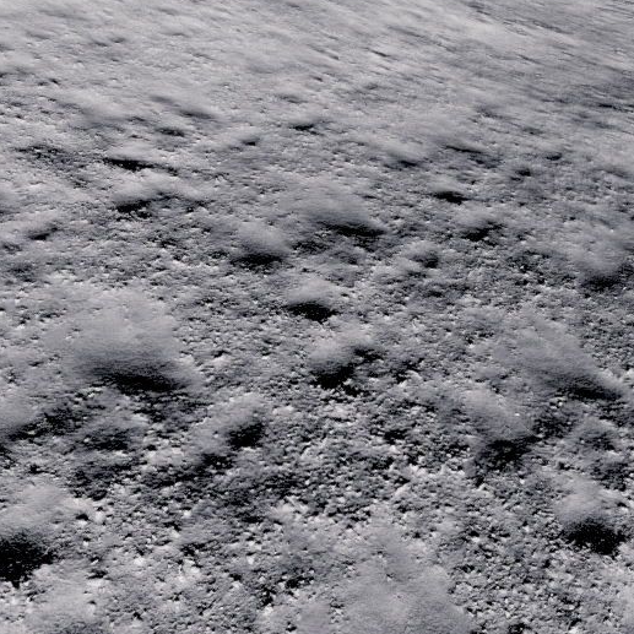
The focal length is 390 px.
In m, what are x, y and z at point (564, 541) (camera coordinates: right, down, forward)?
(2.64, 2.41, 4.27)

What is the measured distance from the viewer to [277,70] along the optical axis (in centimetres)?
943

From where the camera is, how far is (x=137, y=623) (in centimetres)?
306

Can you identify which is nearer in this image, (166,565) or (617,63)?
(166,565)

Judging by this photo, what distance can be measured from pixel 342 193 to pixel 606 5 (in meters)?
19.0

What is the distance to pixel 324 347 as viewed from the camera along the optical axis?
16.9 feet

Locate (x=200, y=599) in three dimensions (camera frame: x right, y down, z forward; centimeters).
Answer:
(-103, 249, 326)

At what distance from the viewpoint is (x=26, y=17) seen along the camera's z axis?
27.0 feet

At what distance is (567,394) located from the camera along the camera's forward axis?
5.48m

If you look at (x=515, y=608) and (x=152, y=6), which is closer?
(x=515, y=608)

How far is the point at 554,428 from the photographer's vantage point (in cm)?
511

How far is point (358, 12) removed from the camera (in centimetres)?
1236

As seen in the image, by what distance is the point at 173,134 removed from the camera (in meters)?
7.26

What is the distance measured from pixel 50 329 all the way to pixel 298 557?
3814 millimetres

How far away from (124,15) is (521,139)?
9.69 meters

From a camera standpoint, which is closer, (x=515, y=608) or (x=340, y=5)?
(x=515, y=608)

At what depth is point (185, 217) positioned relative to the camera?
6.10m

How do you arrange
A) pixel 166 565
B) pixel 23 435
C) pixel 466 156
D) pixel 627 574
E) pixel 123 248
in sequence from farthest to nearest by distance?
pixel 466 156, pixel 123 248, pixel 627 574, pixel 23 435, pixel 166 565

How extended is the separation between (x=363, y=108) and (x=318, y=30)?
12.0 ft

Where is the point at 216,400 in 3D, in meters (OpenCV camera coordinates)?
(-1.17, 0.97, 4.40)

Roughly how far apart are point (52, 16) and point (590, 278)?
473 inches

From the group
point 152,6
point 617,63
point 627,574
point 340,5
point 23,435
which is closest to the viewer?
point 23,435

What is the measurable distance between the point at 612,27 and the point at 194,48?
648 inches
